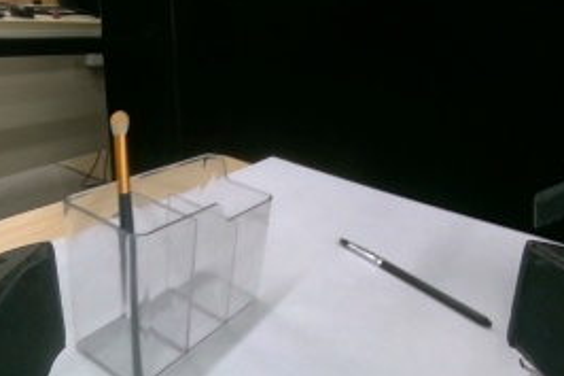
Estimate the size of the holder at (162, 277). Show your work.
Real size ≈ 12.0 cm
Edges: (163, 168), (181, 356)
Apparent size = sqrt((181 - 163)^2 + (356 - 168)^2) = 189 px
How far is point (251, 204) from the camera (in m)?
0.328
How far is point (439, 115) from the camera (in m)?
1.092
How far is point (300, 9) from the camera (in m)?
1.244
